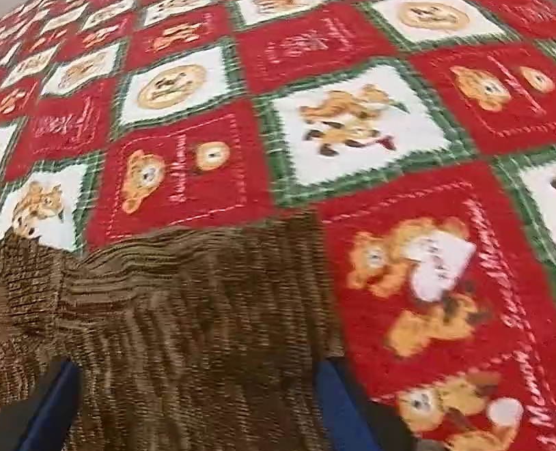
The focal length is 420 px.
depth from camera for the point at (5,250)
19.4cm
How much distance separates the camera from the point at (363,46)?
25.2cm
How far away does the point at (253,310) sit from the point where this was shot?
13.8cm
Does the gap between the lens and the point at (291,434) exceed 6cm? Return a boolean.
true
